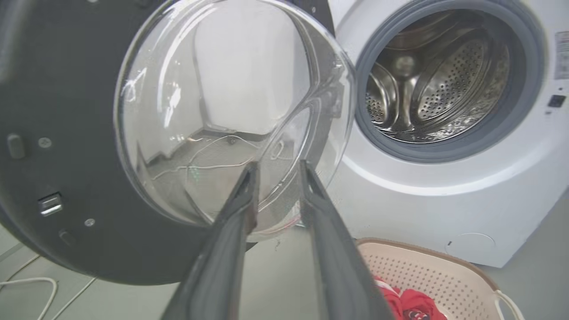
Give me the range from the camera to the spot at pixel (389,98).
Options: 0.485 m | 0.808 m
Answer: 0.808 m
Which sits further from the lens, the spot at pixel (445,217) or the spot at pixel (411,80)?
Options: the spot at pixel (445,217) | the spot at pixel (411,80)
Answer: the spot at pixel (411,80)
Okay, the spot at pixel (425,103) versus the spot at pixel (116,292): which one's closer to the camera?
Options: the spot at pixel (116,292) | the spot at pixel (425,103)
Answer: the spot at pixel (116,292)
